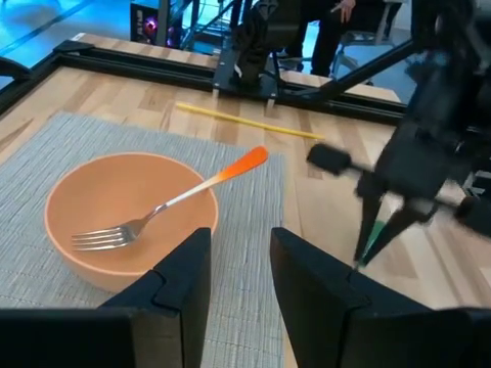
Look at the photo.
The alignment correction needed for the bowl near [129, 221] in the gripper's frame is 9.5 cm left and 8.9 cm down.
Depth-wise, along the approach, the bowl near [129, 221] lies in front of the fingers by 20.3 cm.
